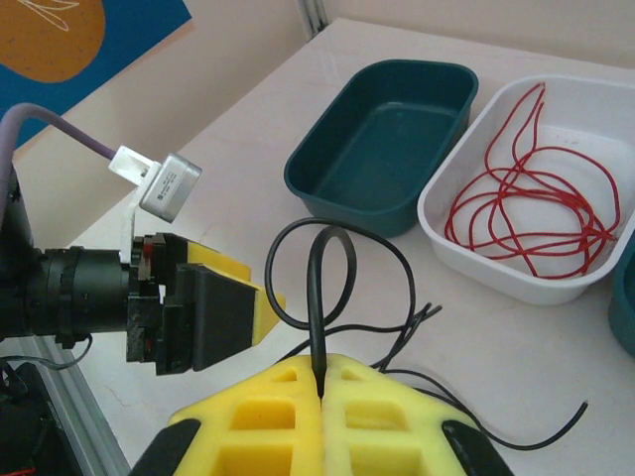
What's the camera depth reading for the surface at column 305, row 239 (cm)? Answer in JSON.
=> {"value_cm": 46.6}
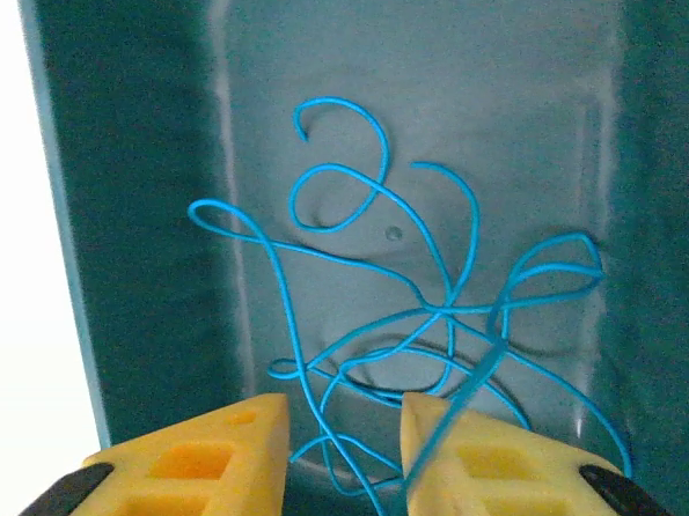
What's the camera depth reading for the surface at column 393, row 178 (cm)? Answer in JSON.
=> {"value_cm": 15.3}
